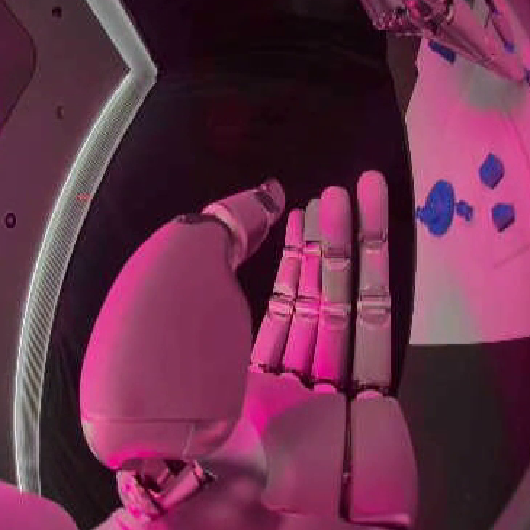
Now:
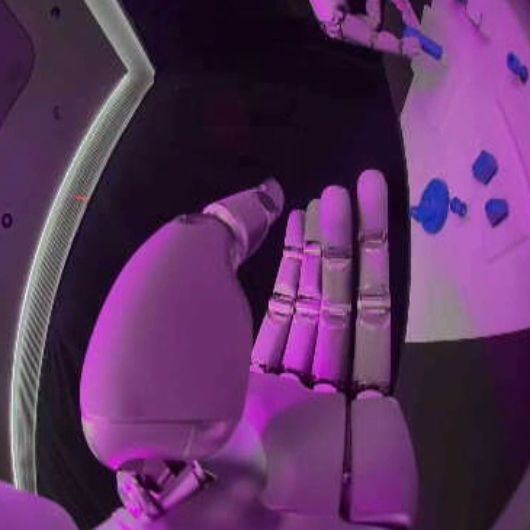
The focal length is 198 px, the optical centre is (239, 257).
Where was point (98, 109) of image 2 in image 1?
[100, 109]
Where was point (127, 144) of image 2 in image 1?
[129, 144]
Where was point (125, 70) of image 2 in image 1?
[127, 69]
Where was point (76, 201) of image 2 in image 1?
[78, 201]
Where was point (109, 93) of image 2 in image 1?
[111, 93]
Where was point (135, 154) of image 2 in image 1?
[137, 154]
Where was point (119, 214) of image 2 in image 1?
[121, 214]
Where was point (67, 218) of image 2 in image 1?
[69, 218]
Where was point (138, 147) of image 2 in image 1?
[140, 147]
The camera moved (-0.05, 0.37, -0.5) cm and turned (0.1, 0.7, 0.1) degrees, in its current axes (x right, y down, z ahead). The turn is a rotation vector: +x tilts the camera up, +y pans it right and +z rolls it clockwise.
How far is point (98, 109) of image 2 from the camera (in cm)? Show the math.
Same point in image 1: (100, 109)
Lens distortion: too large to triangulate
Depth ≈ 120.6 cm
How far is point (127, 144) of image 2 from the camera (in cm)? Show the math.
Same point in image 1: (129, 144)
Lens distortion: too large to triangulate
Depth ≈ 125.6 cm
